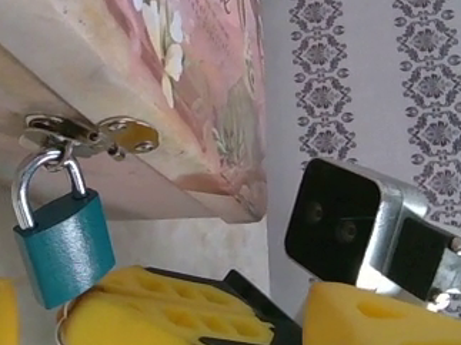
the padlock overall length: 0.039 m.
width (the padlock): 0.024 m.
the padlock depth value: 0.145 m.
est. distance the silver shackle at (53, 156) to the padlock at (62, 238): 0.022 m.
